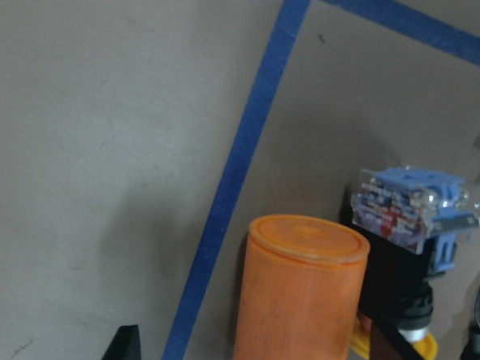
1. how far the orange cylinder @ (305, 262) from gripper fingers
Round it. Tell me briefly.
The orange cylinder lies roughly 0.05 meters from the fingertips.
